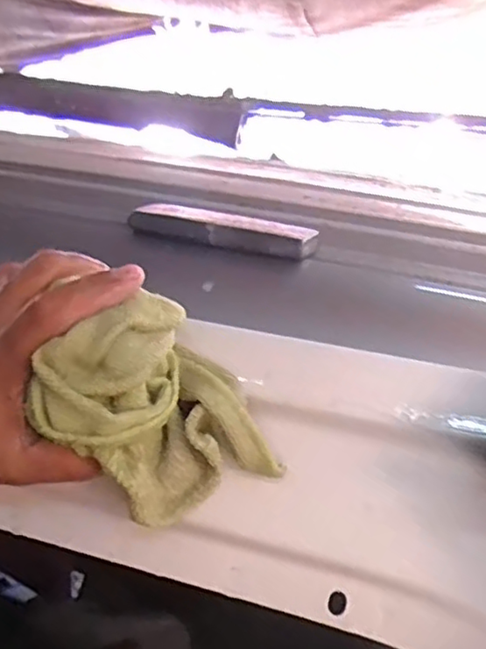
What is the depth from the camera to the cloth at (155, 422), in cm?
31.3
